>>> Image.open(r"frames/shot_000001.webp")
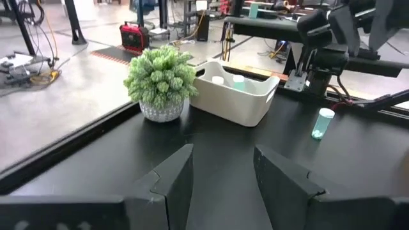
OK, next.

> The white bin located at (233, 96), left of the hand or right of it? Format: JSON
{"value": "right"}
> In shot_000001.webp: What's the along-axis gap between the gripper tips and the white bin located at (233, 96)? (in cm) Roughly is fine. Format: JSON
{"value_cm": 31}
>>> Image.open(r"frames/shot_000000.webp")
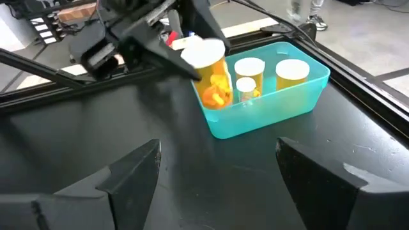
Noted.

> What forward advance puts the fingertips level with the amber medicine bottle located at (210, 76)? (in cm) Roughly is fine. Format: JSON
{"value_cm": 11}
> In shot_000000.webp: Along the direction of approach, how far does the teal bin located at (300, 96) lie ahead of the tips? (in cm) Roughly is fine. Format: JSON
{"value_cm": 18}
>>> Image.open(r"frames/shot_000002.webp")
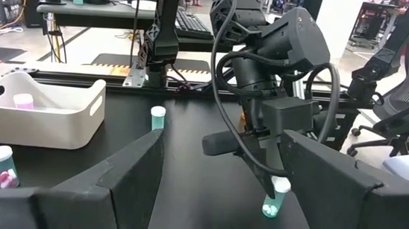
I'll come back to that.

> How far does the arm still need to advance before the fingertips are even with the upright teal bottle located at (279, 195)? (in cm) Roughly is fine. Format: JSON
{"value_cm": 16}
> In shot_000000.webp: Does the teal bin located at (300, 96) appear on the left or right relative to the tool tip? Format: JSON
{"value": "right"}
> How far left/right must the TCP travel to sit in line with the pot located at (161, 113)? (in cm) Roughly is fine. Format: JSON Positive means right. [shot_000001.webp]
{"right_cm": -10}
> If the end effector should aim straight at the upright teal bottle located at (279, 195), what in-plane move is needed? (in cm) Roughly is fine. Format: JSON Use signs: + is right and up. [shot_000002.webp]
{"right_cm": 9, "up_cm": -18}
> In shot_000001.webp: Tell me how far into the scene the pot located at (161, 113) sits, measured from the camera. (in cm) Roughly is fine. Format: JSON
{"value_cm": 41}
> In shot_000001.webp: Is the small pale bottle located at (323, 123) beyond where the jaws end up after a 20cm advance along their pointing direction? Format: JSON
{"value": true}
